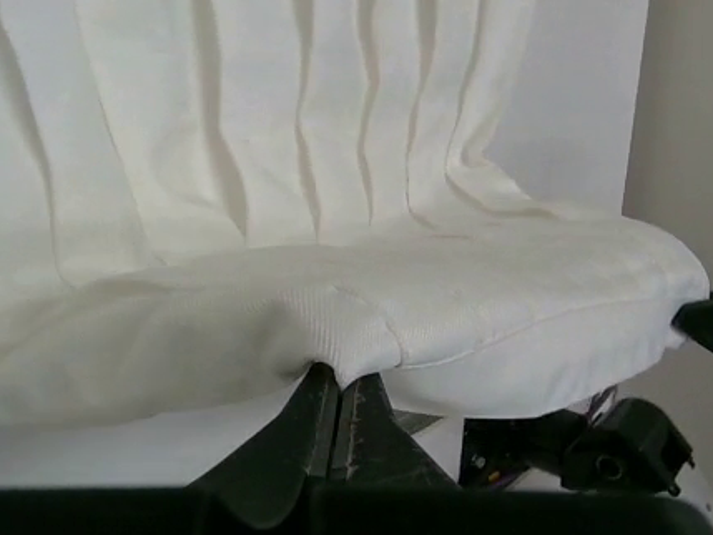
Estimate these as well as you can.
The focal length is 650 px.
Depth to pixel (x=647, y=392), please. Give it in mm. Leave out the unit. 797
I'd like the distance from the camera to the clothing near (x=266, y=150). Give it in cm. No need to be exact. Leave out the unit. 31
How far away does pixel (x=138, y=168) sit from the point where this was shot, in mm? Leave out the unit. 268
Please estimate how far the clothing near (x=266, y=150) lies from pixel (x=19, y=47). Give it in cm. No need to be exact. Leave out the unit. 11
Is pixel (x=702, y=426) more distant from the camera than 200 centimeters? no
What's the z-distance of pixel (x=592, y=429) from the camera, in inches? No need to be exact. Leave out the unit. 21
